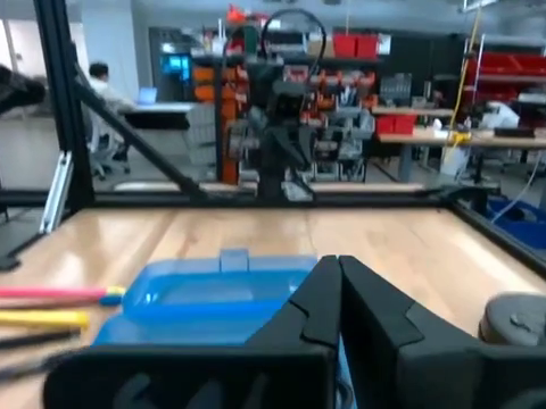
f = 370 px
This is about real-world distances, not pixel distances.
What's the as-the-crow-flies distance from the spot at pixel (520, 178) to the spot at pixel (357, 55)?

Just about 226.9 centimetres.

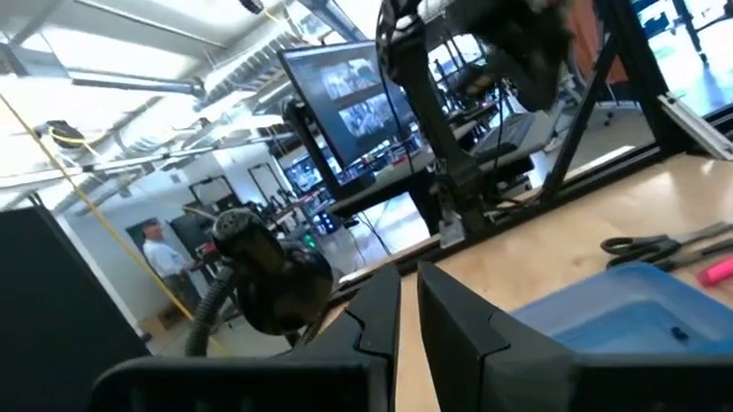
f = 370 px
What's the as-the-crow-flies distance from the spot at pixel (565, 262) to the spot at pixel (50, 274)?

Just about 257.4 centimetres.

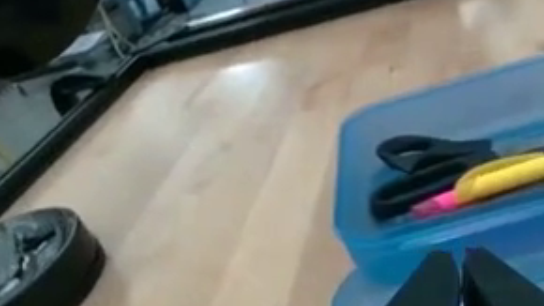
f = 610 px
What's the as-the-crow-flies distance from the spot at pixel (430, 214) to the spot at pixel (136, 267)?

Just about 20.3 centimetres.

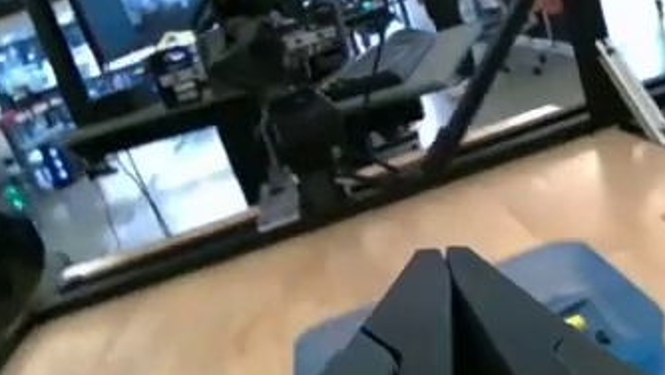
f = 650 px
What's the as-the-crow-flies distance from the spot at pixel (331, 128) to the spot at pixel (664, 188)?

Just about 36.3 centimetres.

